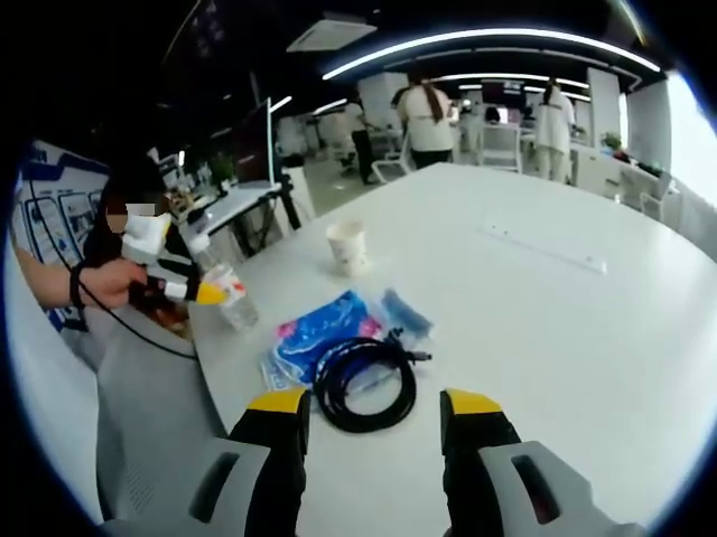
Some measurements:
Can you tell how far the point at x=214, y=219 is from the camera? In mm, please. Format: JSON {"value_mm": 486}
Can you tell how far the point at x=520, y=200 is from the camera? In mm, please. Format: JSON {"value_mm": 564}
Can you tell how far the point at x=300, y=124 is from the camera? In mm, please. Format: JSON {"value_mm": 4047}
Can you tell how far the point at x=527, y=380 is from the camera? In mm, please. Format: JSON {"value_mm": 203}
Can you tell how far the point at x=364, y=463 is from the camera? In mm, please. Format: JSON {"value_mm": 176}
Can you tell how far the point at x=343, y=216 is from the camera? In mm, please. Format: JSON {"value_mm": 661}
